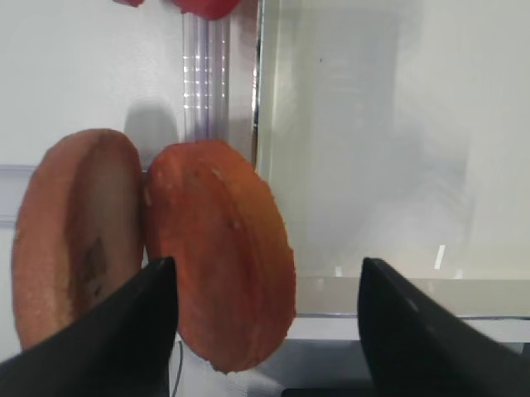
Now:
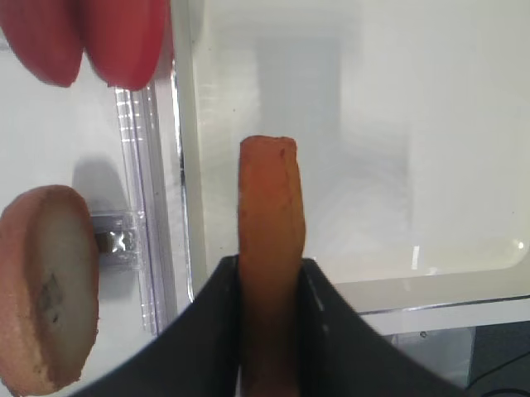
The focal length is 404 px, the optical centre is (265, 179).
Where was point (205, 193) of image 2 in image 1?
[274, 159]
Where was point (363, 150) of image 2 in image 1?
[473, 126]
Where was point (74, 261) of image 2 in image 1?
[122, 223]
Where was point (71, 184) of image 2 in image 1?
[123, 132]
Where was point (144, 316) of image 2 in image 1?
hidden
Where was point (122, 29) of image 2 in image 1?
out of view
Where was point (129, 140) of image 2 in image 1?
[193, 84]
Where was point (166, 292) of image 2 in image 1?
hidden
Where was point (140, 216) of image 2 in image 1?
hidden
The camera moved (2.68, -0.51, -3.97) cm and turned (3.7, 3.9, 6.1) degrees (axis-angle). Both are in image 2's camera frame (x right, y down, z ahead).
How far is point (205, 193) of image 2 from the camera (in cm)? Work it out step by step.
In image 1: (274, 159)
Lens distortion: small
Corrected for the turn = (274, 159) rotated by (-3.7, -3.9, -6.1) degrees = (246, 186)
Disparity in x = 246 - 205 = 41 px
Pixels from centre = 246 - 265 = -19 px
Depth = (focal length * move right - pixels from centre * move ahead) / disparity = (404 * 2.68 - (-19) * (-3.97)) / 41 = (1082.72 - 75.43) / 41 = 1007.29 / 41 = 24.6 cm
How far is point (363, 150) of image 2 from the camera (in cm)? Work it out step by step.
In image 1: (473, 126)
Lens distortion: small
Corrected for the turn = (473, 126) rotated by (-3.7, -3.9, -6.1) degrees = (433, 134)
Disparity in x = 433 - 363 = 70 px
Pixels from centre = 433 - 265 = 168 px
Depth = (focal length * move right - pixels from centre * move ahead) / disparity = (404 * 2.68 - 168 * (-3.97)) / 70 = (1082.72 - (-666.96)) / 70 = 1749.68 / 70 = 25.0 cm
